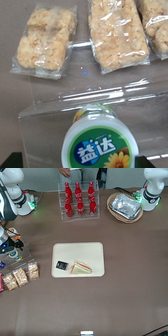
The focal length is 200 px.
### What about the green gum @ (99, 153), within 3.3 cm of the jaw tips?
Yes.

